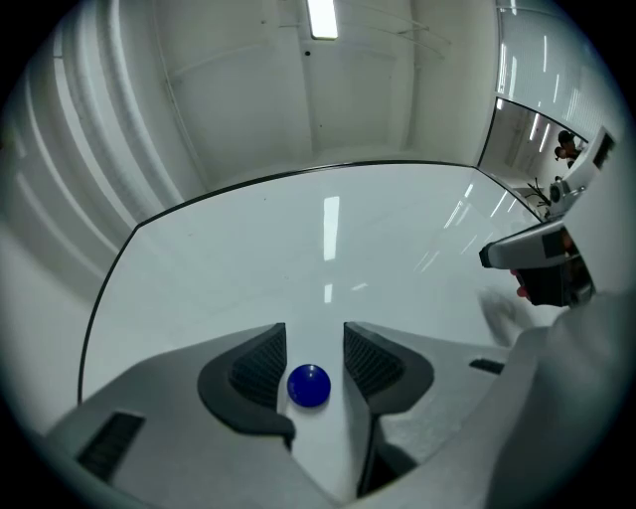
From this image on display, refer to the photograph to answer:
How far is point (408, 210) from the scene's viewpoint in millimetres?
215

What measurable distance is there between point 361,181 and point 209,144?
1988 millimetres

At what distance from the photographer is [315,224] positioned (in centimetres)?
20.5

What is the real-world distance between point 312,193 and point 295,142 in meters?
1.801

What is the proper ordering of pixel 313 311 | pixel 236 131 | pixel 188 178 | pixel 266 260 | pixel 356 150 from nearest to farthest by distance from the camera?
pixel 313 311 → pixel 266 260 → pixel 188 178 → pixel 236 131 → pixel 356 150

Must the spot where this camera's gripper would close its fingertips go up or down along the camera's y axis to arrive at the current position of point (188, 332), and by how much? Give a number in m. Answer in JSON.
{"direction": "down", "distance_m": 0.031}

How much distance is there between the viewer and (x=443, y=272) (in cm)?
14.1

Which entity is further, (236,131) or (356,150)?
(356,150)

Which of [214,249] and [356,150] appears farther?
[356,150]

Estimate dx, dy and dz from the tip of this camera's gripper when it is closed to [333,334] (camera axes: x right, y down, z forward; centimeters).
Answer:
(0.6, 1.6, 0.6)

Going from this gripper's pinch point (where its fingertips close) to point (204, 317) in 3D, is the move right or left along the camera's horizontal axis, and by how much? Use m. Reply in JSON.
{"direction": "left", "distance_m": 0.125}

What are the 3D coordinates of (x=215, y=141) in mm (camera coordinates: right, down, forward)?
(-1157, -1259, 1296)

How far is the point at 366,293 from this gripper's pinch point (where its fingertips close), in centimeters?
4.9

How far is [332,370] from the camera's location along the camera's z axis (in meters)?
0.098

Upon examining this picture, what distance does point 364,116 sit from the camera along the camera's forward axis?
1.523 metres

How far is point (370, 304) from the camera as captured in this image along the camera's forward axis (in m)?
0.129

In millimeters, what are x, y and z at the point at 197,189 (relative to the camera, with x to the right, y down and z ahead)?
(-1255, -658, 1275)

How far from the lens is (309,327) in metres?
0.121

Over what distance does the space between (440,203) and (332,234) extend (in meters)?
0.225

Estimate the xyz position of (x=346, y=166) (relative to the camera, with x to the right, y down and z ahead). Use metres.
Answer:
(0.075, -0.215, 0.346)

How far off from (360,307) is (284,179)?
12.07 inches

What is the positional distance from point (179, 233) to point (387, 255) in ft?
1.148

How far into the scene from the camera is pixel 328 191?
263 millimetres

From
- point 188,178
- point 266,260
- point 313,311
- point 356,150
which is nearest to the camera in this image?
point 313,311

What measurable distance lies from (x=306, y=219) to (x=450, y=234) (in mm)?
215

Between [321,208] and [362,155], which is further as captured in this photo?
[362,155]

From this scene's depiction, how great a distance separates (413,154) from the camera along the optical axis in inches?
76.75
